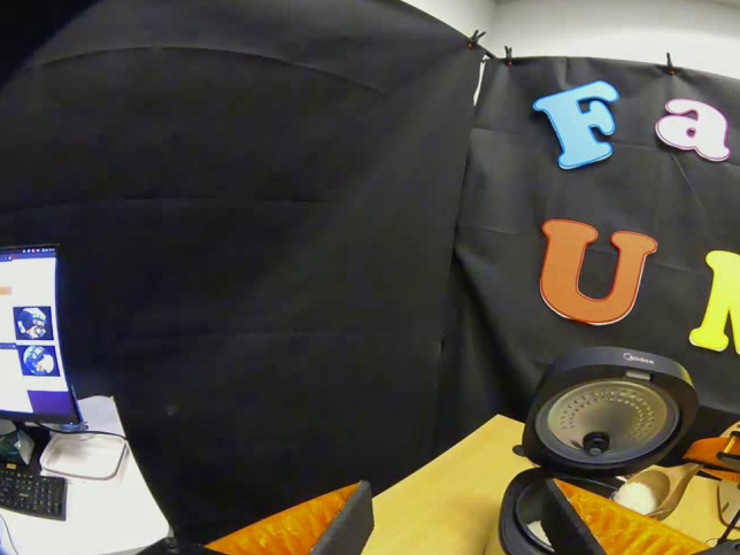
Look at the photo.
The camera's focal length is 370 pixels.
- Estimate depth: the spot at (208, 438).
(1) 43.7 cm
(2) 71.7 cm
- 2
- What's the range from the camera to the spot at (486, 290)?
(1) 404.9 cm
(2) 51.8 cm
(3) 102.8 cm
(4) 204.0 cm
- 3
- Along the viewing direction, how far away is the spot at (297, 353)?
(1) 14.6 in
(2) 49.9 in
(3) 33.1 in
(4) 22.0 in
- 3
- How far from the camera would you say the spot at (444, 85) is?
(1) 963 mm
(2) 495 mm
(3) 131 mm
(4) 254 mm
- 1
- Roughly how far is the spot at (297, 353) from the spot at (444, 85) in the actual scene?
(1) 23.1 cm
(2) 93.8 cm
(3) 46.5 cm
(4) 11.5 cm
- 2
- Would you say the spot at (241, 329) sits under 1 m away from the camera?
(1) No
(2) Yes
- 2
